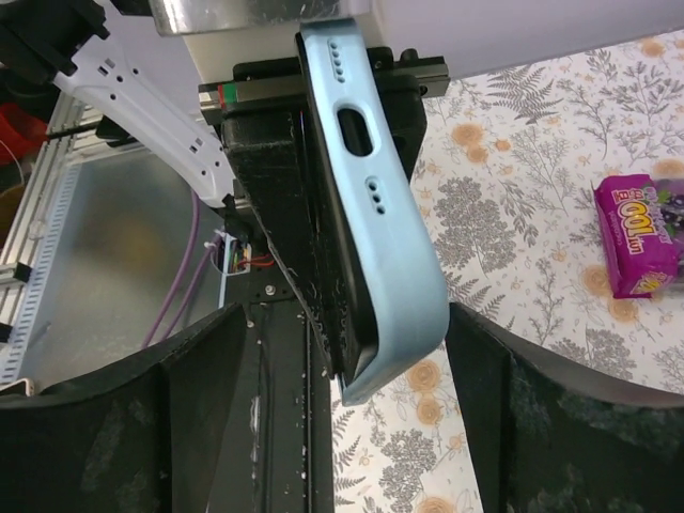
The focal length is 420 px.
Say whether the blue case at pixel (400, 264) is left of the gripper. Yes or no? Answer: no
